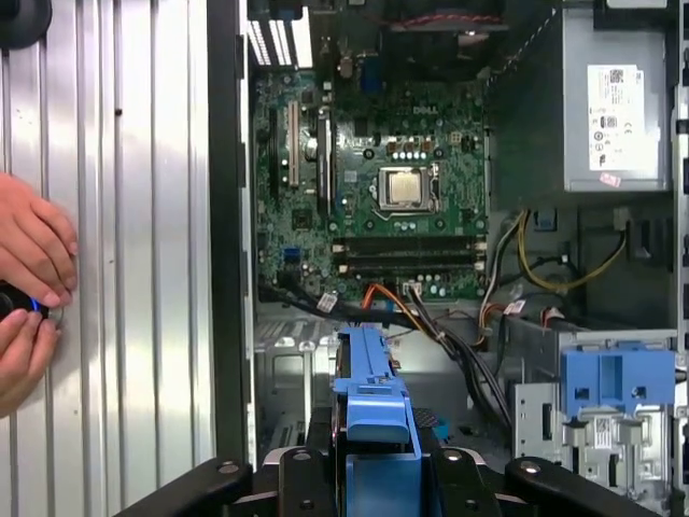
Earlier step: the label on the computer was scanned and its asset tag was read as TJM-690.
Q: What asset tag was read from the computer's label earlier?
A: TJM-690
Q: Are the camera and the ribbed metal table near (x=141, y=215) more than 110 centimeters apart? (yes/no)
A: No.
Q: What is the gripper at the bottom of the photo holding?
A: A blue plastic bracket
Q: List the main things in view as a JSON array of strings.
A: ["computer case", "motherboard", "power supply", "processor", "cables", "blue plastic bracket", "gripper", "hands", "ribbed metal surface"]
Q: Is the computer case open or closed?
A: Open
Q: What's the 3D distance the motherboard near (x=377, y=162) to the spot near (x=371, y=409)? A rough figure will do.
A: About 36 centimeters.
